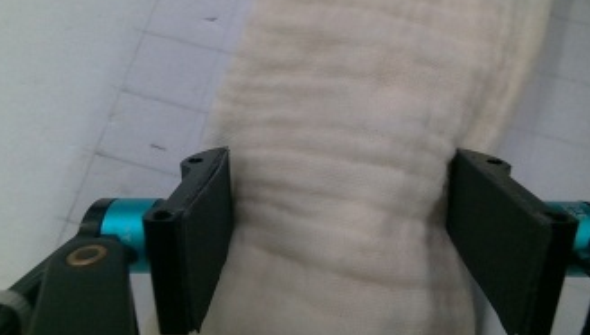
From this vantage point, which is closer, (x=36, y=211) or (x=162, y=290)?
(x=162, y=290)

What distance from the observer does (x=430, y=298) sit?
0.09 meters

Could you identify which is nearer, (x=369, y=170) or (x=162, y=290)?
(x=162, y=290)

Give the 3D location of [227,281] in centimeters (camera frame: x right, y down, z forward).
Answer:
(-1.5, 2.6, 9.0)

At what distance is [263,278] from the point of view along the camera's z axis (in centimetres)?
9.0

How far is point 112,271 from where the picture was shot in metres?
0.06

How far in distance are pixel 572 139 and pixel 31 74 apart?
0.16 metres

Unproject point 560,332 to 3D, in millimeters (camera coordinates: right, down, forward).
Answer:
(71, 44, 103)

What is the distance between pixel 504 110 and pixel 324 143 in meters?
0.05

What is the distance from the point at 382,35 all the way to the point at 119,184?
3.20 inches

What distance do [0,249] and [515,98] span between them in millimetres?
143

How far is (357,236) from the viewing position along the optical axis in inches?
3.38

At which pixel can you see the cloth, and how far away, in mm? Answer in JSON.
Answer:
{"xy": [344, 166], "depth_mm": 88}

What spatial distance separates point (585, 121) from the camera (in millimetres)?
114

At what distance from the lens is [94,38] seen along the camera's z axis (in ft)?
0.39

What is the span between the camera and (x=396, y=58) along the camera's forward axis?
0.09m

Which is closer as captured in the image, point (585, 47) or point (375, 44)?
point (375, 44)

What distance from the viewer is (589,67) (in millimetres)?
117
